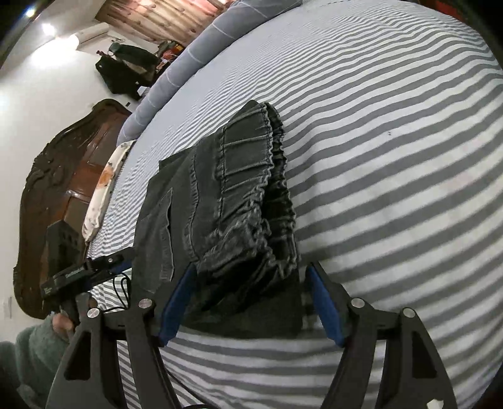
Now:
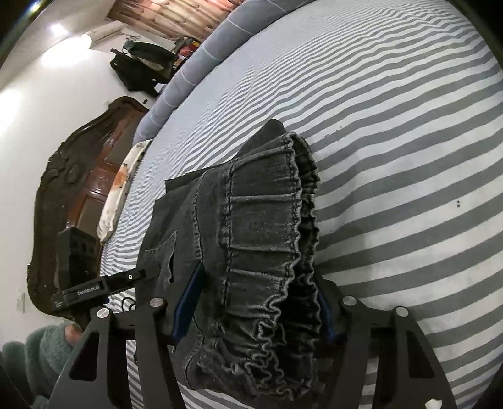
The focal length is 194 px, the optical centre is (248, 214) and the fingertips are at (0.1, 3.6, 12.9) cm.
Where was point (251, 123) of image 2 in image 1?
[235, 110]
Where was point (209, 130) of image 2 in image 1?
[196, 121]
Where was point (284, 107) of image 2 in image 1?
[261, 96]
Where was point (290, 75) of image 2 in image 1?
[267, 74]
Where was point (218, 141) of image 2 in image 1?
[206, 128]
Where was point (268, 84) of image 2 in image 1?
[249, 80]
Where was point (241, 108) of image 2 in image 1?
[226, 100]
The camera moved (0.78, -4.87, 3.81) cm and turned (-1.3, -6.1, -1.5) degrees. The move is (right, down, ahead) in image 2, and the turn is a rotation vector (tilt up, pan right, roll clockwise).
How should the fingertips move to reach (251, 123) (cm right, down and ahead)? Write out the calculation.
Same point in image 1: (235, 110)
Lens distortion: too large to triangulate
Estimated depth ≈ 20.5 cm
Right of the camera ≈ 0.3 cm
Down from the camera ≈ -10.4 cm
Offset = (right, down, depth) - fingertips = (0.3, -10.4, 20.5) - (0.1, 3.6, 12.9) = (0.2, -14.0, 7.6) cm
Between the fingers? no
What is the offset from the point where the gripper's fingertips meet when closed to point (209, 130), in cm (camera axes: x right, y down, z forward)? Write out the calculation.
Same point in image 1: (196, 121)
Lens distortion: too large to triangulate
Estimated depth ≈ 29.7 cm
Right of the camera ≈ -6.6 cm
Down from the camera ≈ -13.9 cm
Offset = (right, down, depth) - fingertips = (-6.6, -13.9, 29.7) - (0.1, 3.6, 12.9) = (-6.7, -17.5, 16.8) cm
Between the fingers? no
